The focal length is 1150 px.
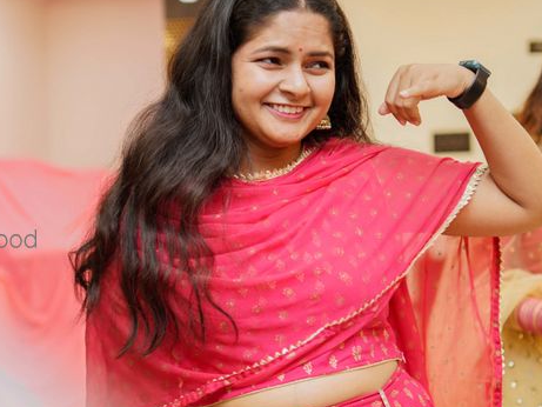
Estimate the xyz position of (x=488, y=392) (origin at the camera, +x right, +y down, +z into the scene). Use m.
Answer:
(0.37, 0.32, 1.91)

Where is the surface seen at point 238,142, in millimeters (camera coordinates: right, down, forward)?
(-47, -88, 1702)

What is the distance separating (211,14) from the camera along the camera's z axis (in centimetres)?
169

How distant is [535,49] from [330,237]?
6.61 m

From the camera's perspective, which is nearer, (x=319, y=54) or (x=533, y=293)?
(x=319, y=54)

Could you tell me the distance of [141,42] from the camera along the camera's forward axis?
29.4ft

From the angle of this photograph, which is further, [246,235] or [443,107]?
[443,107]

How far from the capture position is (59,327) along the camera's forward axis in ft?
21.2

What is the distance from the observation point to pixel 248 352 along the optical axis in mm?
1560

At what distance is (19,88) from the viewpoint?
29.1ft

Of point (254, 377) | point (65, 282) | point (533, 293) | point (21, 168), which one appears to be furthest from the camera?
point (21, 168)

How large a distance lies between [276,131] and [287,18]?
0.54ft

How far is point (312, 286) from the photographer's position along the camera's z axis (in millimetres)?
1573

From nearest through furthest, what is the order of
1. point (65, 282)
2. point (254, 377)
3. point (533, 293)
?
point (254, 377), point (533, 293), point (65, 282)

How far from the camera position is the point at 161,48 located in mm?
8883

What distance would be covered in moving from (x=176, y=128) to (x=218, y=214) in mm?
153

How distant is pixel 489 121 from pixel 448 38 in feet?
22.0

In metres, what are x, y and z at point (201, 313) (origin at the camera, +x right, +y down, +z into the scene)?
(-0.09, 0.15, 1.57)

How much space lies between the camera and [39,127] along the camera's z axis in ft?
30.0

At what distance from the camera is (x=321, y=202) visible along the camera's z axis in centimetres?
164

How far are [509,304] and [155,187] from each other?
44.5 inches

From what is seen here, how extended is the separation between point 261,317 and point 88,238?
1.06 feet

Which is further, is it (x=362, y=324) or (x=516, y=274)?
(x=516, y=274)
